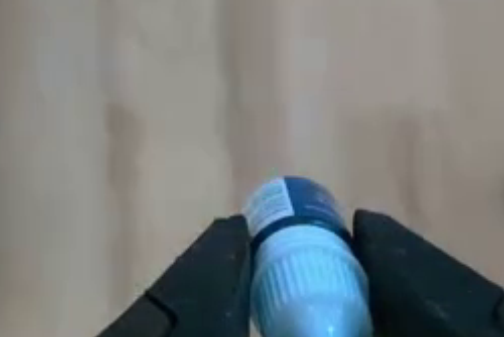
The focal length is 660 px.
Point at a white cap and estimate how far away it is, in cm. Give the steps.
Location: (315, 323)
Edges: (254, 316), (364, 306)
Size in the image = sqrt((364 - 254)^2 + (316 - 306)^2) = 110 px
Real size ≈ 1.4 cm
Distance from the camera = focal length * real size / size in the image = 660 * 1.4 / 110 = 8.4 cm
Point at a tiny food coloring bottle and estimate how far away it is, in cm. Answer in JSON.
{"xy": [295, 277], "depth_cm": 8.4}
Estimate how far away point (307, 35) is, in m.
0.267
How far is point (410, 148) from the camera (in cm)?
26.0
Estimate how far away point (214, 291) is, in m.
0.077
